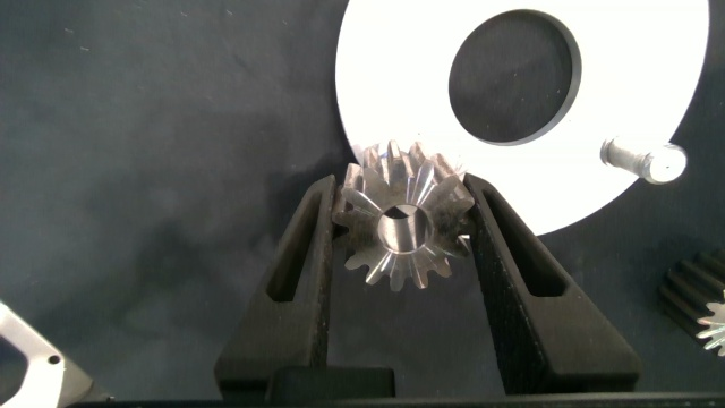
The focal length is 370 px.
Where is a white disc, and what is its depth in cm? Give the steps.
Position in the image: (617, 85)
Opposite edges: (341, 117), (681, 117)
Size in the image = 681 - 341 = 340 px
True size ≈ 13.2 cm
Distance = focal length * true size / size in the image = 370 * 13.2 / 340 = 14.4 cm
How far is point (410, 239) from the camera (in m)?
0.110
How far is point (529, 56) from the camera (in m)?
0.141
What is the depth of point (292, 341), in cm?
6.7
